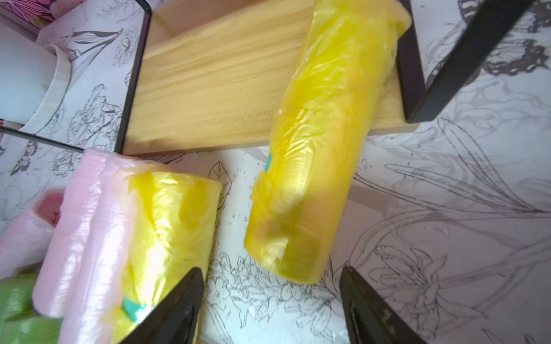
In relation to the bottom board seen at (209, 89), is the yellow roll seen at (322, 143) right or left in the image?
right
Is the gripper's fingertip position short of the bottom board seen at (209, 89) after moving 8 cm forward?
yes
Relative to where the yellow roll seen at (322, 143) is in the frame, is the bottom board seen at (209, 89) up or down?
up
